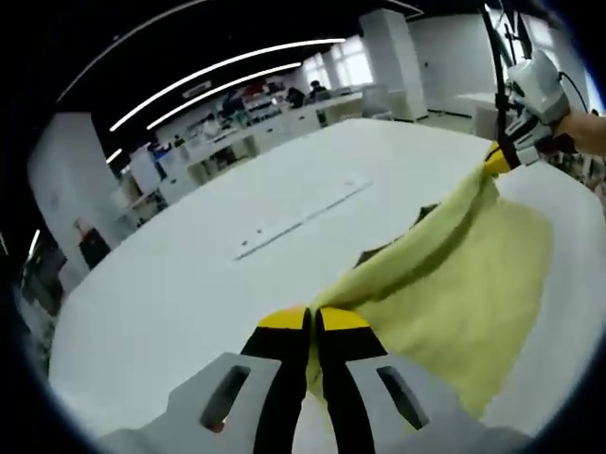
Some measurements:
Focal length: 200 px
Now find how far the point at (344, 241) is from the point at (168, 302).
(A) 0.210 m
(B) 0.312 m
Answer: B
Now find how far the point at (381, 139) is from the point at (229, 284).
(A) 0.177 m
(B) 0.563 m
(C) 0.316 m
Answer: B
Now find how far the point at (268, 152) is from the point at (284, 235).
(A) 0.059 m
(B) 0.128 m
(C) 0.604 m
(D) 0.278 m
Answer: C
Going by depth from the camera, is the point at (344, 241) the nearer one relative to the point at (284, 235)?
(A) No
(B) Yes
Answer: B
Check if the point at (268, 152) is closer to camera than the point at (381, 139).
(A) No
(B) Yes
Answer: A
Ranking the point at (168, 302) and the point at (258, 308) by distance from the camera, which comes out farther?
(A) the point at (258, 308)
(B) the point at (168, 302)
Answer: B
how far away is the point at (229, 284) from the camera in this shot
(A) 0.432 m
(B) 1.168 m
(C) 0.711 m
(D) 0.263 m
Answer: D
